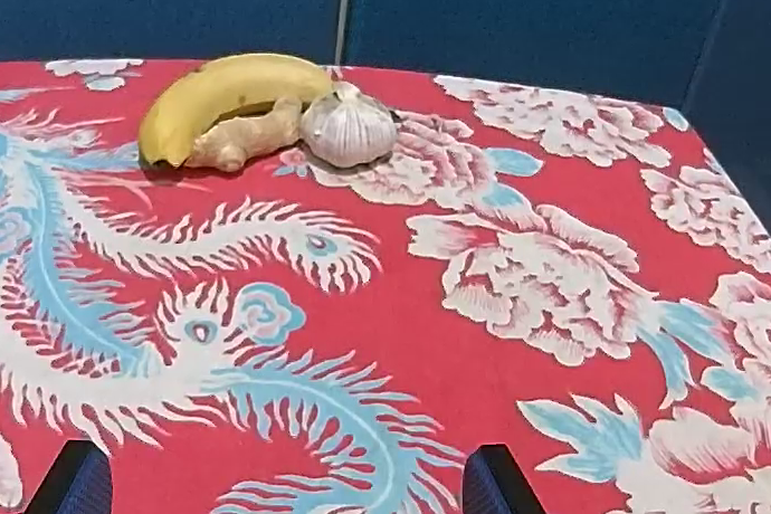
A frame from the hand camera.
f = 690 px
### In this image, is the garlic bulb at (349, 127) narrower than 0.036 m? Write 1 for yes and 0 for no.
0

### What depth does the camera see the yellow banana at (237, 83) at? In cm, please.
41.7 cm

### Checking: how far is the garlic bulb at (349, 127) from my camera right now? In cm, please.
38.0 cm

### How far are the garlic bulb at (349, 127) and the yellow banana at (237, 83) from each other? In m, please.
0.084 m

